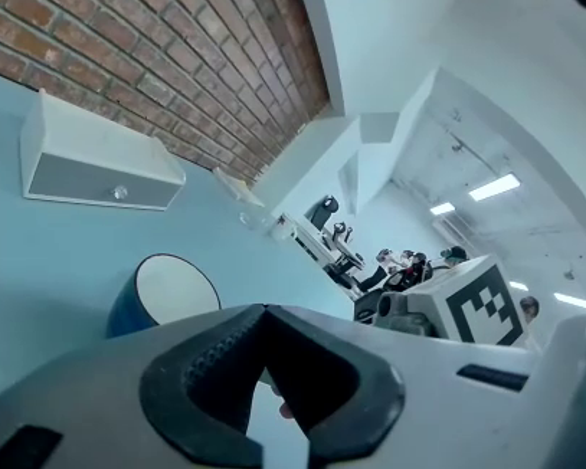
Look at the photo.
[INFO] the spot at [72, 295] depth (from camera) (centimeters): 13.8
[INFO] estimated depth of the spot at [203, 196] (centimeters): 56.7
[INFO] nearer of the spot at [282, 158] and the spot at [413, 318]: spot at [413, 318]
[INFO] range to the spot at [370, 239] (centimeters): 506.5
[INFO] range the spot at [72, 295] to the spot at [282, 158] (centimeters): 110.6
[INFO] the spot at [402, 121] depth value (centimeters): 113.9
